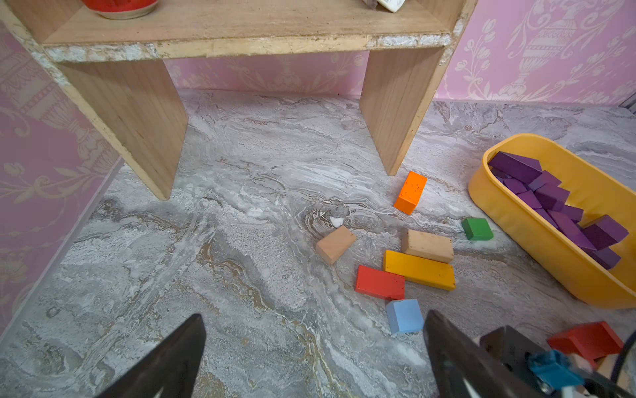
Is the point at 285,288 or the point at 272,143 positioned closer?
the point at 285,288

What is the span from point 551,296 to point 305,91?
22.29 inches

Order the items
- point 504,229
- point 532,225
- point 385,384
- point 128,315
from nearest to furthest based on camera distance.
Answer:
point 385,384 < point 128,315 < point 532,225 < point 504,229

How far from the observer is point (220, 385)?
236mm

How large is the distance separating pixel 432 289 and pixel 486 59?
0.503 metres

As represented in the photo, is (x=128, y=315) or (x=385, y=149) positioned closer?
(x=128, y=315)

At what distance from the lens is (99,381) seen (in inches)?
9.23

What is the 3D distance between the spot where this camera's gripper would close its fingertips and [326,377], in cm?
20.1

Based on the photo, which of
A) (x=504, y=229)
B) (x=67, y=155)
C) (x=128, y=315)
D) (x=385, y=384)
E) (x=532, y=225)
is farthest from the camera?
(x=67, y=155)

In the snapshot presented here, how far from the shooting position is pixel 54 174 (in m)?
0.348

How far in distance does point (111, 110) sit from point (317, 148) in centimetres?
29.9

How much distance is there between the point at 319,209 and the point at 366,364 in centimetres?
19.7

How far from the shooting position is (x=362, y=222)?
34.9 cm

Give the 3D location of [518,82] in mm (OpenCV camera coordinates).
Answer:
(490, -255, 538)

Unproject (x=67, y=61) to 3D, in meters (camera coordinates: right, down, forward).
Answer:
(-0.218, -0.109, 0.195)

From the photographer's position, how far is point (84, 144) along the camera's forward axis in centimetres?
39.2

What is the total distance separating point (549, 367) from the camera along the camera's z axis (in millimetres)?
136

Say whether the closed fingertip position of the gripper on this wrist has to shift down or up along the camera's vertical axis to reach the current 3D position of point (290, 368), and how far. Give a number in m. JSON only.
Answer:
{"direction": "down", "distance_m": 0.129}

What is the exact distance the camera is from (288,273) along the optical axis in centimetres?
30.2

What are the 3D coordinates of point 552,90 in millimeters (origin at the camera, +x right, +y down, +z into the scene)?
(589, -244, 554)

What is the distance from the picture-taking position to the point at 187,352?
3.26 inches

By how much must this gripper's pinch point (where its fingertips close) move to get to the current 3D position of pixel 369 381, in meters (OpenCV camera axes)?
(0.059, 0.139, 0.148)

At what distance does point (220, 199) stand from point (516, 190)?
1.546 feet

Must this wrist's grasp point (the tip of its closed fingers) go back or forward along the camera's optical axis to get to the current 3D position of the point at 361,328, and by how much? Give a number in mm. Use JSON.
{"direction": "forward", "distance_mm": 176}

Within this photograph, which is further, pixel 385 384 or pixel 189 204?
pixel 189 204

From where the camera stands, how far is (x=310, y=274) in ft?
0.996
